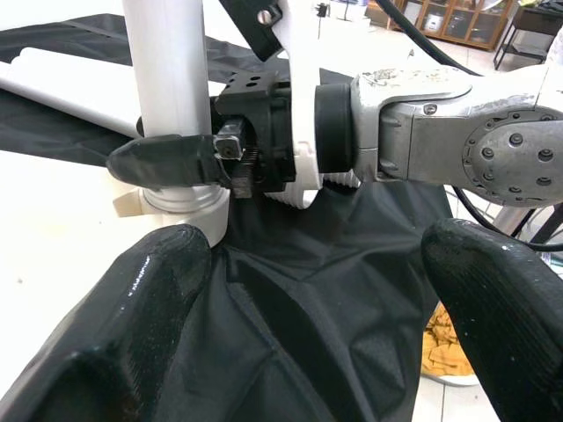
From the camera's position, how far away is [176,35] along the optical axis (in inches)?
6.73

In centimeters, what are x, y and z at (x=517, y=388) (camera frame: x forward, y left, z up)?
(6.4, -4.2, -3.2)

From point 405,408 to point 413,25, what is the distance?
196mm

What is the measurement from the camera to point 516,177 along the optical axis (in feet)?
0.488

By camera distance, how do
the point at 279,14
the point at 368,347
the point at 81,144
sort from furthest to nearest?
the point at 81,144 > the point at 368,347 > the point at 279,14

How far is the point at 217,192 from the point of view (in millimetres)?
210

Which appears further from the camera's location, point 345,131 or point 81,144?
point 81,144

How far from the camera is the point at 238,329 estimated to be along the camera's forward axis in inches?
6.88

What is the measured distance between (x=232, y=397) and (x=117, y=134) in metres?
0.239

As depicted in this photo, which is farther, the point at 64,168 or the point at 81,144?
the point at 81,144

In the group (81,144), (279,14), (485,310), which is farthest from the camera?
(81,144)

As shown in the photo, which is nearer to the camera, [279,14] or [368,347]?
[279,14]

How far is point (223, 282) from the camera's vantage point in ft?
0.643

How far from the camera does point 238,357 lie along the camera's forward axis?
6.42 inches

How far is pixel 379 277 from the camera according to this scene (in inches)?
8.46

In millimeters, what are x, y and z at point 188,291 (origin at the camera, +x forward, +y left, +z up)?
(84, 23, -20)

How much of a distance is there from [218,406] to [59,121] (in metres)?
0.275

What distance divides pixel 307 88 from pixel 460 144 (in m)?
0.070

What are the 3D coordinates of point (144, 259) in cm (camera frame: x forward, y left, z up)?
(7.0, 2.8, -1.0)

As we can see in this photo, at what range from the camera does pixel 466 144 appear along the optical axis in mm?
152

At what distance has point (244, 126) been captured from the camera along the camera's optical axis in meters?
0.166

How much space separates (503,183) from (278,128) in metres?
0.101
